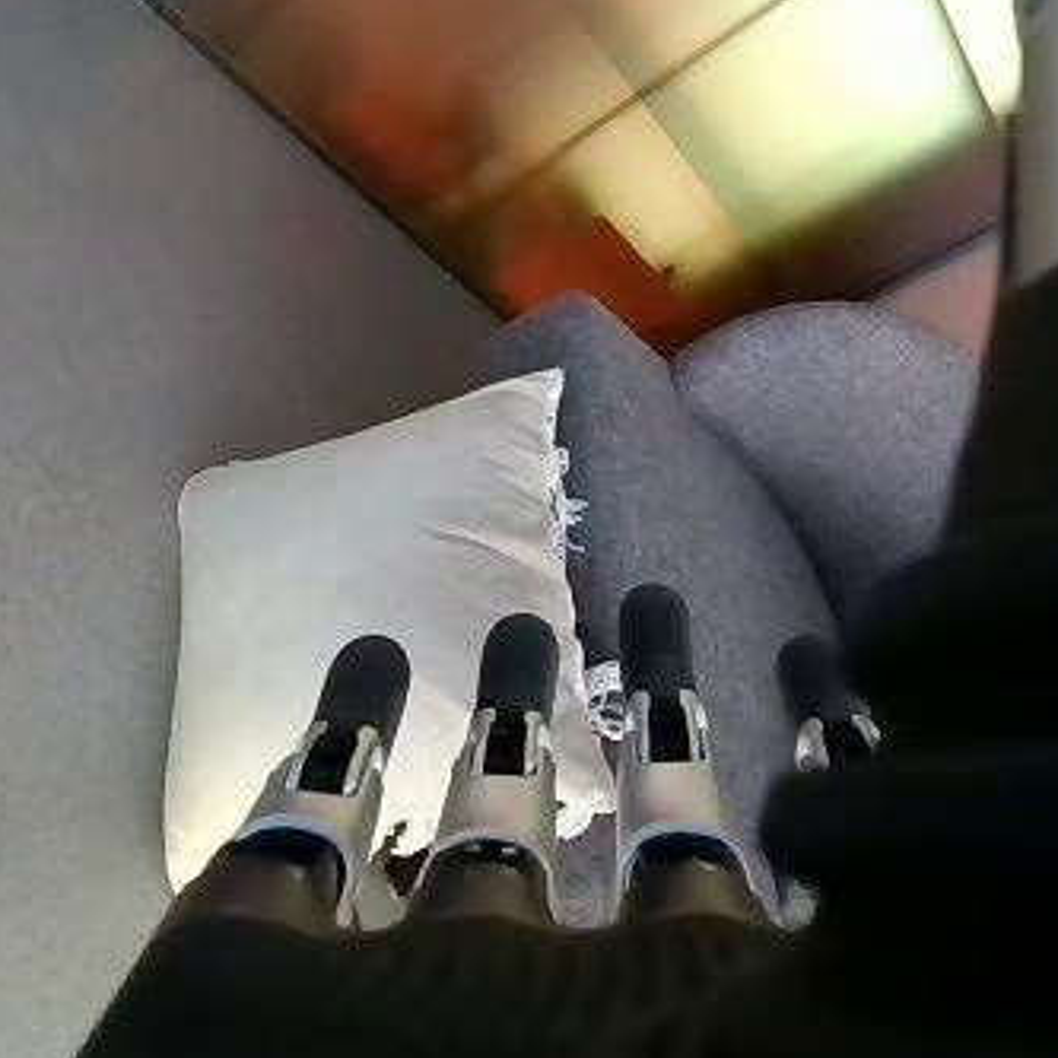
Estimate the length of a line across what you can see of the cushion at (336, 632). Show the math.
Real size ≈ 34.8 cm
Edges: (182, 652), (570, 604)
Size in the image = √((570 − 182)² + (652 − 604)²) = 391 px
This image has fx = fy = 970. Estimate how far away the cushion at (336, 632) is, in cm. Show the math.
Depth = focal length × real size ÷ size in the image = 970 × 34.8 ÷ 391 = 86.3 cm
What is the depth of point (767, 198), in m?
1.707
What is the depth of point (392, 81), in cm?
146.2
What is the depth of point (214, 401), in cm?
110.6
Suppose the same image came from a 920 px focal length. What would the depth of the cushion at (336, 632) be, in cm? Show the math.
Depth = focal length × real size ÷ size in the image = 920 × 34.8 ÷ 391 = 81.9 cm
